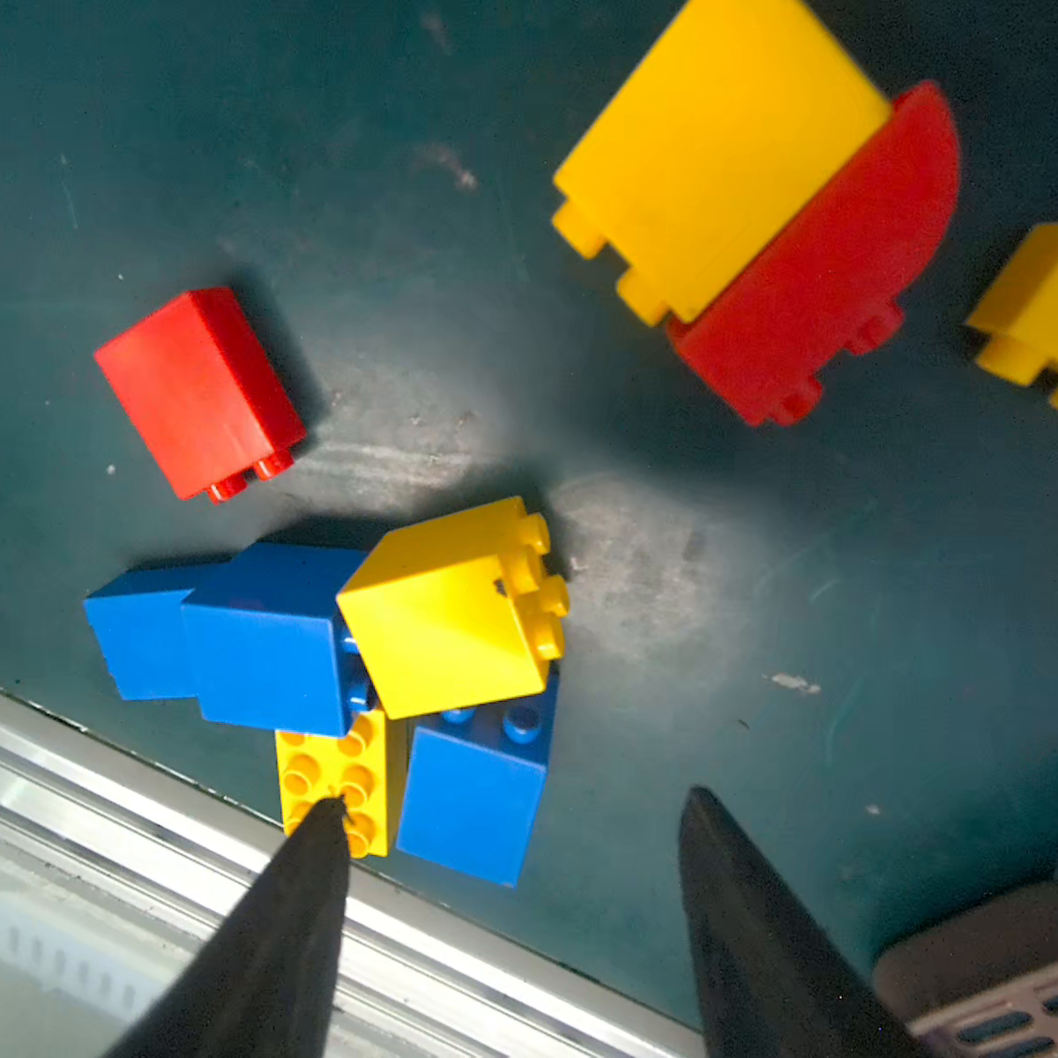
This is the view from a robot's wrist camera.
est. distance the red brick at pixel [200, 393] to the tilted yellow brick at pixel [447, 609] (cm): 7
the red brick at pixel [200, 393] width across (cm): 4
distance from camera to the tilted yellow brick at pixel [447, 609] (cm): 13
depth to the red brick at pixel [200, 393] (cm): 14
